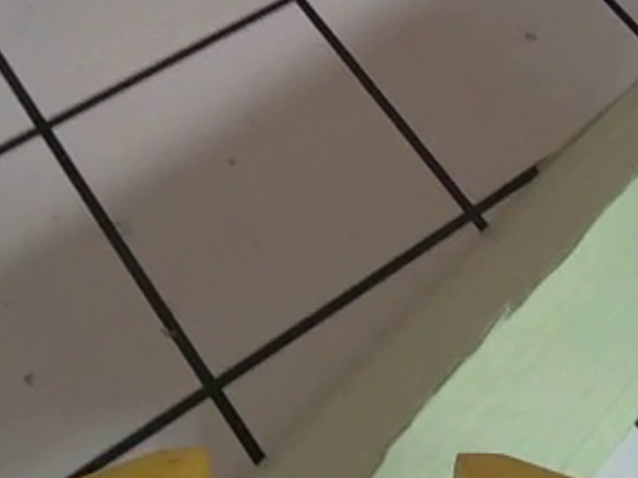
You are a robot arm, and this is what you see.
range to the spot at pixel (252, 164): 0.288 m
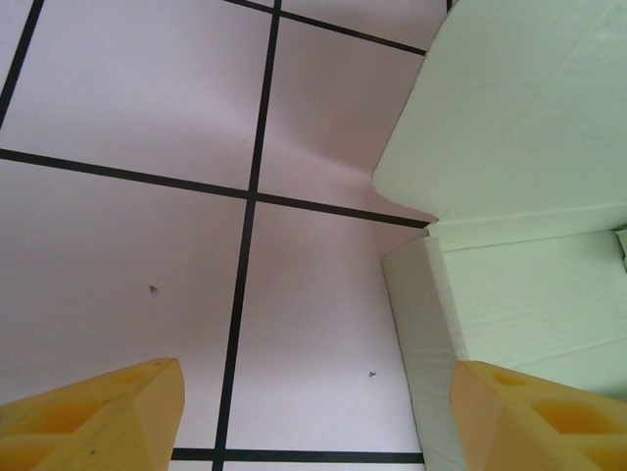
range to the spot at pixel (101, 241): 0.146 m
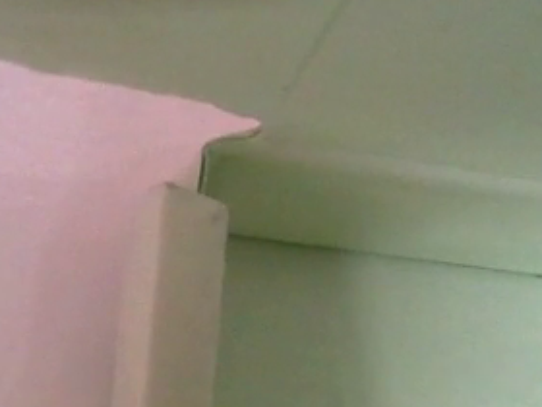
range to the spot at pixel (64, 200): 0.111 m
